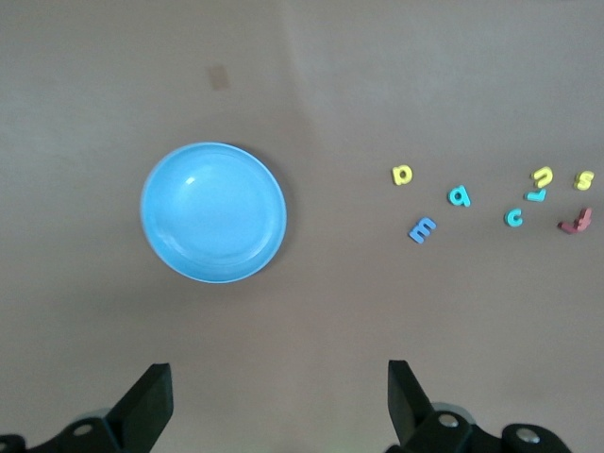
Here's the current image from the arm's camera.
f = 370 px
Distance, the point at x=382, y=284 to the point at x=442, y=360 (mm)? 171 mm.
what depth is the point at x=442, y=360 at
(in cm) 59.3 cm.
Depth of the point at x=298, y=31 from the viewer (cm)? 47.2 cm.
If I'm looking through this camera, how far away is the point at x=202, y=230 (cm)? 52.9 cm.
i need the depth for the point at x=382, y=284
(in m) 0.559 m.
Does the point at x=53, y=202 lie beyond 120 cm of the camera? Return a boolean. False
